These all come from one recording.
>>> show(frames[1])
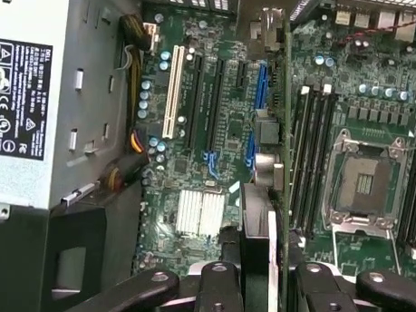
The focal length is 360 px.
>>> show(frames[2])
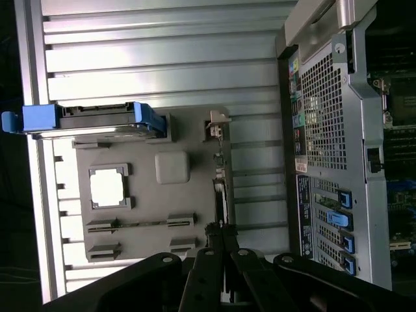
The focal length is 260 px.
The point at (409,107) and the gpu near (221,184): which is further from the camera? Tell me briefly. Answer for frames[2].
It's the point at (409,107).
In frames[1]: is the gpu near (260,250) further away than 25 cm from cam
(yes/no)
no
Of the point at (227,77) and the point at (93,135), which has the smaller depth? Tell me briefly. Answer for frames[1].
The point at (93,135), by the look of it.
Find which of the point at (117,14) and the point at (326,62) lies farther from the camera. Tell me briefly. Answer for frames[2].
That's the point at (117,14).
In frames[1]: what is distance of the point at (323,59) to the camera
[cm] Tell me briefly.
32.3 cm from the camera.
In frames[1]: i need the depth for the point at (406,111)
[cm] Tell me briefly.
33.2 cm, roughly.
